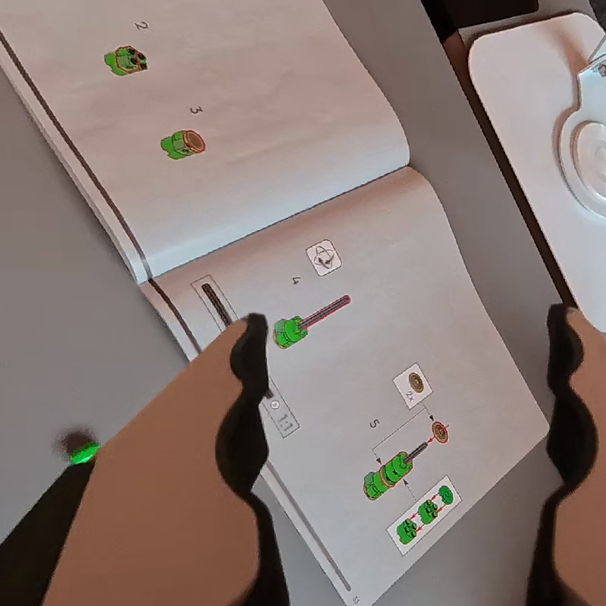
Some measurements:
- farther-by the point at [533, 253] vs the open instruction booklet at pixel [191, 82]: 7.1 cm
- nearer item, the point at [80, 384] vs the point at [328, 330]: the point at [80, 384]
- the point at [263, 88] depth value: 34.5 cm
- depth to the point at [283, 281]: 32.2 cm
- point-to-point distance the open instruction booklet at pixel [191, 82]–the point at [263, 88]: 3.7 cm
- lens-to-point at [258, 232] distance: 33.1 cm
